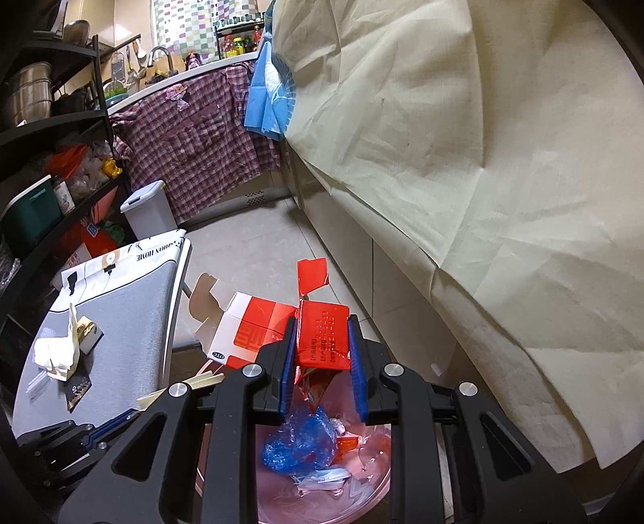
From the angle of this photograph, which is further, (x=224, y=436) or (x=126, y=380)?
(x=126, y=380)

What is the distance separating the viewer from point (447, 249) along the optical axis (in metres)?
0.114

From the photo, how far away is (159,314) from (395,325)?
36.0cm

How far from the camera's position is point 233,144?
102.1cm

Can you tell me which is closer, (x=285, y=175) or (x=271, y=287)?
(x=271, y=287)

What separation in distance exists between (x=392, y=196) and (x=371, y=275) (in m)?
0.285

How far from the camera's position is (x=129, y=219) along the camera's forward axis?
0.839m

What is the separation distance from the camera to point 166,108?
2.651ft

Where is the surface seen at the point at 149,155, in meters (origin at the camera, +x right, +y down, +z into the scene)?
(-0.834, -0.529, 0.900)

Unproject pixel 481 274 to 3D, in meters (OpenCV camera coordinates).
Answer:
(0.071, 0.004, 0.093)

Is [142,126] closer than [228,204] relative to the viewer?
Yes

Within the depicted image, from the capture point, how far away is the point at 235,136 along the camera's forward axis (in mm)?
1002

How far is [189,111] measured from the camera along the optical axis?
2.834ft

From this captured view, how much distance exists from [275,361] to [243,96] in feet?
3.816

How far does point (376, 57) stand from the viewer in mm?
130

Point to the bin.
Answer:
[378,496]

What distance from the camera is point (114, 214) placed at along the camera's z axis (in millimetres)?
869

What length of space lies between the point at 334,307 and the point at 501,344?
0.269 feet
